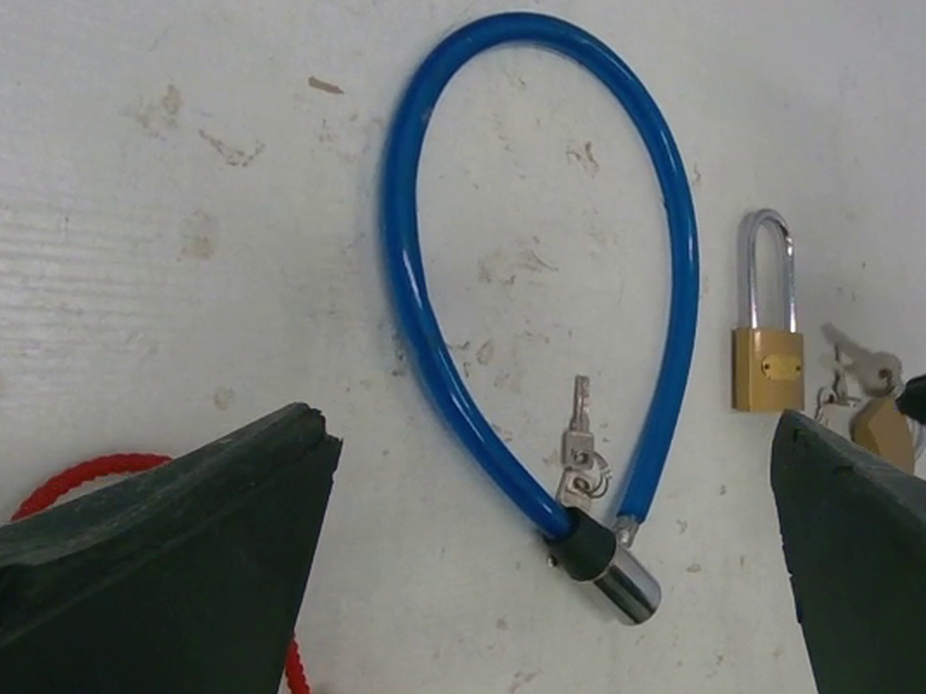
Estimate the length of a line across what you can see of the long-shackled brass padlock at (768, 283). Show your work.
True size ~ 11.6 cm
Edge pixels: (768, 210), (768, 411)
Size in the image = 411 - 210 = 201 px
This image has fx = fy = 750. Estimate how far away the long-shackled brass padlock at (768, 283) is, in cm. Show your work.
Depth = focal length * true size / size in the image = 750 * 11.6 / 201 = 43.3 cm
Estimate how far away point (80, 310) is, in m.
0.20
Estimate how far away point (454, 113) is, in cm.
29.2
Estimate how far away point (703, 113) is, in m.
0.40
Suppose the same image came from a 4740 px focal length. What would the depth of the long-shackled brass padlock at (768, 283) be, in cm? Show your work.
Depth = focal length * true size / size in the image = 4740 * 11.6 / 201 = 273.6 cm
